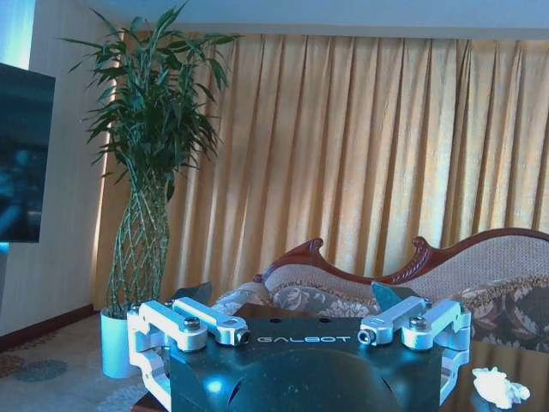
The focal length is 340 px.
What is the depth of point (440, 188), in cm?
230.5
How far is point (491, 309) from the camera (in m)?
1.531
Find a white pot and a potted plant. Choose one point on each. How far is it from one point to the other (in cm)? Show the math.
White pot: at (115, 352), depth ≈ 188.2 cm
Potted plant: at (155, 122), depth ≈ 188.1 cm
Difference in the image plane ≈ 130.8 cm
Depth difference = 188.2 - 188.1 = 0.1 cm
Straight-line distance = √(difference in the image plane² + depth difference²) = √(130.8² + 0.1²) = 130.8 cm
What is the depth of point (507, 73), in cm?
231.9
